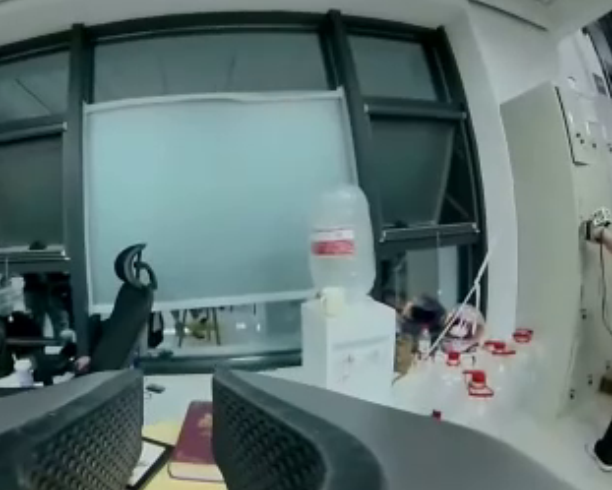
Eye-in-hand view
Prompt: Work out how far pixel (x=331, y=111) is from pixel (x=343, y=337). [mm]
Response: ~1314 millimeters.

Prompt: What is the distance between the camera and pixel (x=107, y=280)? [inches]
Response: ~54.1 inches.

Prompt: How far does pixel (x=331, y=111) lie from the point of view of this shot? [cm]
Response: ~180.5 centimeters.

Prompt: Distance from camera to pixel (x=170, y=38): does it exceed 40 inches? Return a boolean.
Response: True

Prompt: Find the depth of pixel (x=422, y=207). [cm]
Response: ~218.4 centimeters.

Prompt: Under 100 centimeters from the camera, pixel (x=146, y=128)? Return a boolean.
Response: False

